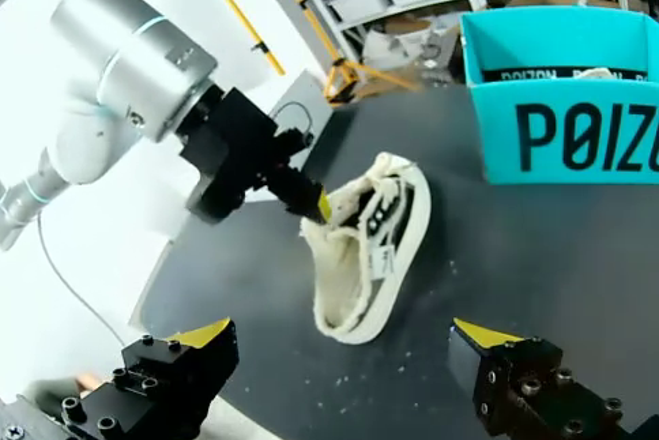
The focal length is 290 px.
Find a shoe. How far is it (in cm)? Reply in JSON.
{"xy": [365, 248], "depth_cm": 29.1}
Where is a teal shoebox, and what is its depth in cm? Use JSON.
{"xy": [553, 120], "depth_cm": 23.5}
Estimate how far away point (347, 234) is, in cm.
32.3
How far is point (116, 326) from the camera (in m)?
1.15
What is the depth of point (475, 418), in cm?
21.0
